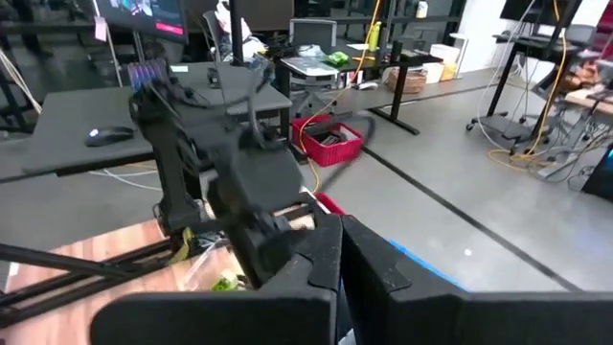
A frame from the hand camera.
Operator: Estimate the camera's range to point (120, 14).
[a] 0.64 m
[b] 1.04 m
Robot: [b]
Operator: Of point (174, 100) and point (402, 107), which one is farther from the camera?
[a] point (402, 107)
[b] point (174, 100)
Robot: [a]
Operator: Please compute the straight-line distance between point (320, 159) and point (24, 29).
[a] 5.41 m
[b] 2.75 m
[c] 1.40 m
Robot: [b]
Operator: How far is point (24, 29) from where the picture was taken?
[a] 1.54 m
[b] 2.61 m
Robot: [b]
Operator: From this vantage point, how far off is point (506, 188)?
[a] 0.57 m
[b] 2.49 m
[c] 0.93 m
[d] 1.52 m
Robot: [b]
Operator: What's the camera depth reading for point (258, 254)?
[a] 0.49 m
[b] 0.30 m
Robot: [b]
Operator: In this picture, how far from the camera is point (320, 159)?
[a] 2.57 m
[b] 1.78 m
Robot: [a]
